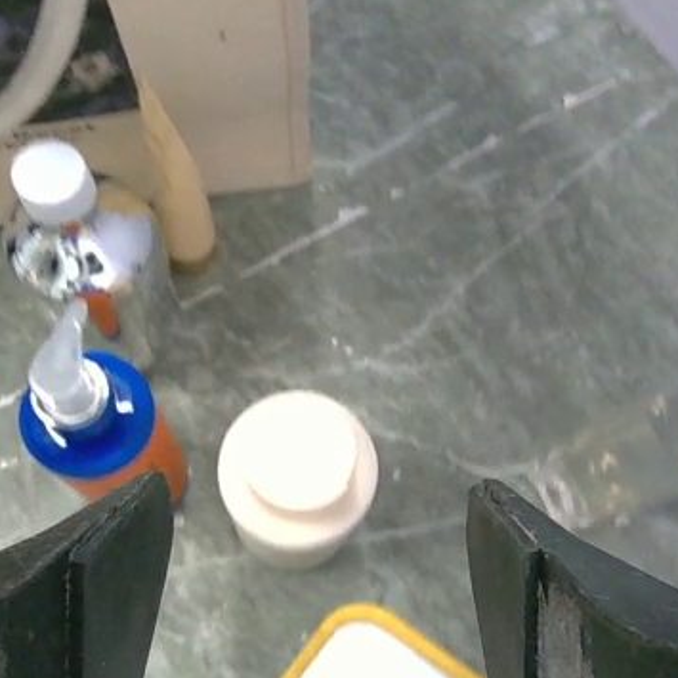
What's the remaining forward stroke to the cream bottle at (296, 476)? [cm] 8.0
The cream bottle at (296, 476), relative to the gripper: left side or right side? left
